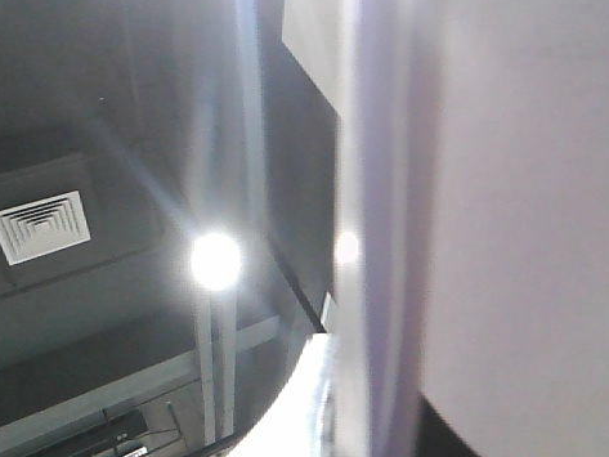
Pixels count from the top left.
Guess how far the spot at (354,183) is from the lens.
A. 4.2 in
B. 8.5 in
B.

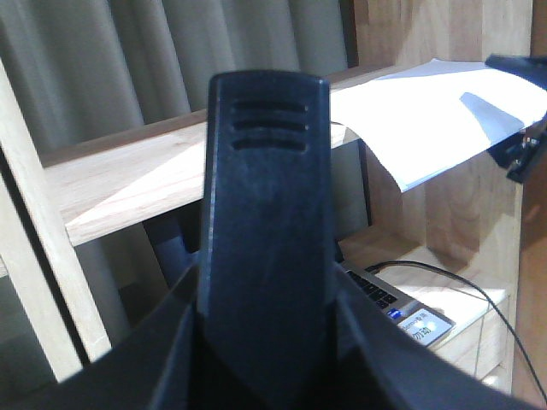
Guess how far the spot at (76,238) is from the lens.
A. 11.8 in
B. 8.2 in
A.

